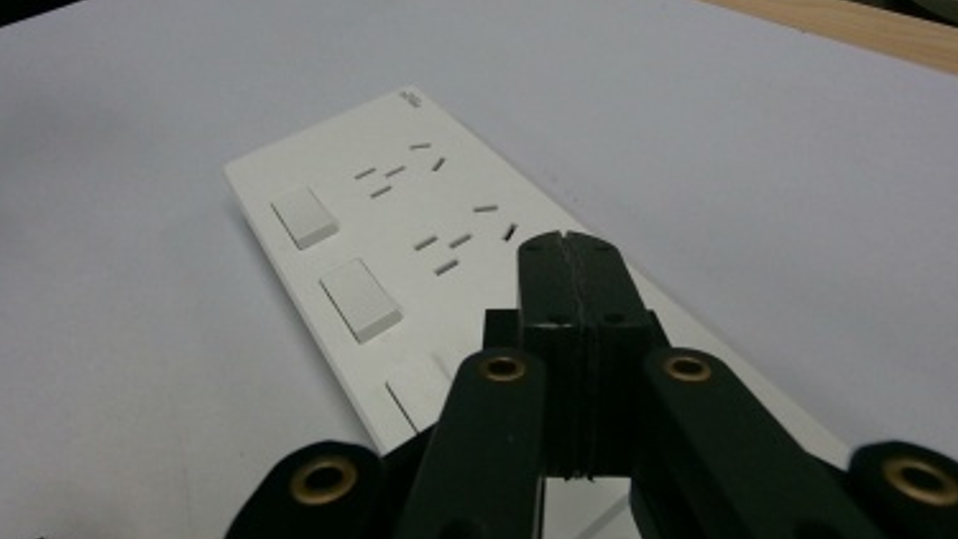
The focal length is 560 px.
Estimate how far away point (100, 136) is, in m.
0.270
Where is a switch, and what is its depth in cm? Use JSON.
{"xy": [366, 307], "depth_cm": 15.6}
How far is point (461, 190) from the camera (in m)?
0.189
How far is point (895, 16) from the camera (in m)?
0.333
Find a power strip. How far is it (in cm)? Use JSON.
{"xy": [394, 213], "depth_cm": 18.3}
